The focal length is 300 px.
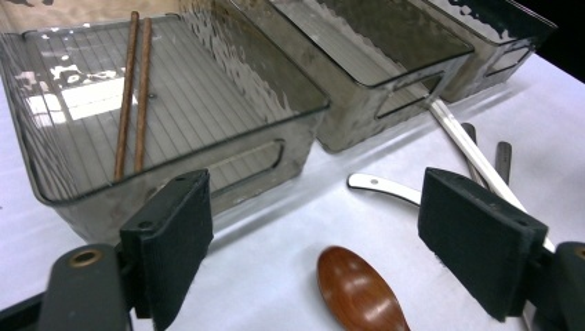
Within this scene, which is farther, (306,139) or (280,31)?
(280,31)

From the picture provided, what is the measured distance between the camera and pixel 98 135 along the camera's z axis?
22.8 centimetres

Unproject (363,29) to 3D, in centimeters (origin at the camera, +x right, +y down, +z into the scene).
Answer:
(8.9, -17.1, 37.3)

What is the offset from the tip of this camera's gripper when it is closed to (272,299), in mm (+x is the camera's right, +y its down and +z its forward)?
(-22, 75, 70)

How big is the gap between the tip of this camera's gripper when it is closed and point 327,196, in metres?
0.127

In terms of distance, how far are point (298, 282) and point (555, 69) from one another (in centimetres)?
53.2

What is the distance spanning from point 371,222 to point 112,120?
221mm

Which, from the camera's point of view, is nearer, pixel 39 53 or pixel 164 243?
pixel 164 243

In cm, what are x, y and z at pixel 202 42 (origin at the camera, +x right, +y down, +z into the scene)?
(-9.6, -13.3, 31.8)

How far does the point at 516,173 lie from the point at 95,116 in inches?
15.39

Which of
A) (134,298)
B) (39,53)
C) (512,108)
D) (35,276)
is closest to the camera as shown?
(134,298)

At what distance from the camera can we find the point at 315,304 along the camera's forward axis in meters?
0.187

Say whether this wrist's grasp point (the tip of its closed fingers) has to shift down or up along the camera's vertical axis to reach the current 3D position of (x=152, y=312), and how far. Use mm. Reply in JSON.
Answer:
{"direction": "down", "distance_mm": 26}

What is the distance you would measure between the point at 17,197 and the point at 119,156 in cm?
6.3

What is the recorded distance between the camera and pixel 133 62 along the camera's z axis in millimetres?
278

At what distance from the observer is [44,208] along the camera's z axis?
0.189m

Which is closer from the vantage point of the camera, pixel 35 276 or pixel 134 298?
pixel 134 298

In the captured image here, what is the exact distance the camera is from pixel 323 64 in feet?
0.728

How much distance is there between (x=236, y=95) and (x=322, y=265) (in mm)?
176

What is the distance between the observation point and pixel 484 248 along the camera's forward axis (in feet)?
0.243

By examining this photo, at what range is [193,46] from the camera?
1.031ft

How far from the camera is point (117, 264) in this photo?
6.1 cm

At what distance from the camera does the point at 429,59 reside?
31.3cm

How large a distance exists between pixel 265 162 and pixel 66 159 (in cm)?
14.1

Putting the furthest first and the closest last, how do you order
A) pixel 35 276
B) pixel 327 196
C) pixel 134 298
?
pixel 327 196 > pixel 35 276 > pixel 134 298

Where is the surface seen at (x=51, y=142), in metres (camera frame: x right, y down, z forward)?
(-0.160, -0.016, 0.197)

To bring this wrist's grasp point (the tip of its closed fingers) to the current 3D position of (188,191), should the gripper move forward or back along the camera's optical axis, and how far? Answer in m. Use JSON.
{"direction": "back", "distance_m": 0.030}
